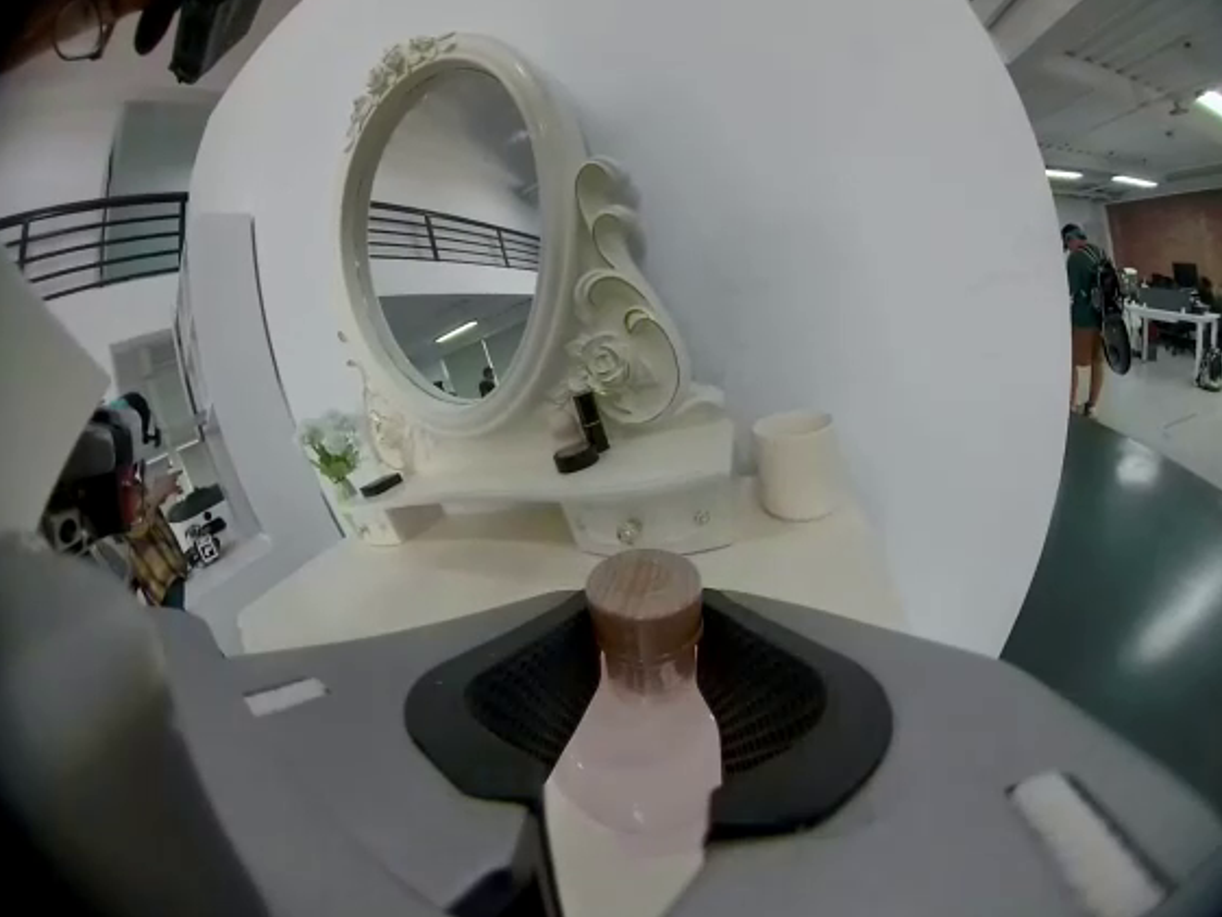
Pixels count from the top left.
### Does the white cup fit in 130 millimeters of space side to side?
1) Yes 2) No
1) Yes

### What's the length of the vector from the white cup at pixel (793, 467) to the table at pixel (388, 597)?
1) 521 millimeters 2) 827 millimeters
1) 521 millimeters

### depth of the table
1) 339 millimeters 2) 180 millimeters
1) 339 millimeters

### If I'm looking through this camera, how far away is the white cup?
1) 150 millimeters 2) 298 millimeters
2) 298 millimeters

